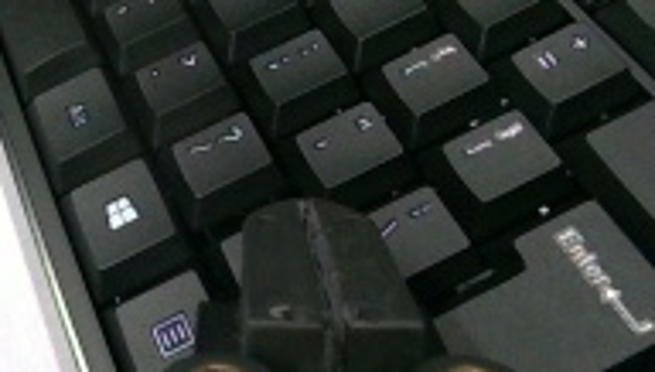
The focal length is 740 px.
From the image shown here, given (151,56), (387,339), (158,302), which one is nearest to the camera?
(387,339)

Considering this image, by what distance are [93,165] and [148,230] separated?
0.019 metres

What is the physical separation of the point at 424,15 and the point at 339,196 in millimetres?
39

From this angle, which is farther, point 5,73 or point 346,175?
point 5,73

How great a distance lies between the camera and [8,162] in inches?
5.93

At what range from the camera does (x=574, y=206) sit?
119 millimetres

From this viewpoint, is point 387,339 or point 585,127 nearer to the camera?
point 387,339

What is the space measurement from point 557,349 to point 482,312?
0.011m

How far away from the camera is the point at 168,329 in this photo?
4.32 inches

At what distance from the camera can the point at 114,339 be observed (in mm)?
114

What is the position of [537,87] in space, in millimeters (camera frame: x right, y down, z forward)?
(33, -16, 126)

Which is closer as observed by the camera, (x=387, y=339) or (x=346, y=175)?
(x=387, y=339)

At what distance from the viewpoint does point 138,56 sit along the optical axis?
5.51 inches

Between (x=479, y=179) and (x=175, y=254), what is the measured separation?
0.161 feet

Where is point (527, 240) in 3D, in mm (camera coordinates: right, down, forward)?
(28, 8, 113)

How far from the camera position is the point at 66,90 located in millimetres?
136

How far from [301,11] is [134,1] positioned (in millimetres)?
34

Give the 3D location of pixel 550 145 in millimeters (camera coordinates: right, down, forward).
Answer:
(35, -6, 125)

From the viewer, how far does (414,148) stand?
0.415 feet

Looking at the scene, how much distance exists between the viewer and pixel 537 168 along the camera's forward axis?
4.65 inches

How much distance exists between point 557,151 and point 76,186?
8.1 centimetres

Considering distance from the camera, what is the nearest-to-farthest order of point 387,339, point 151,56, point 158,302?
point 387,339 < point 158,302 < point 151,56

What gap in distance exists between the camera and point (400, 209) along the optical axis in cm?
11.7
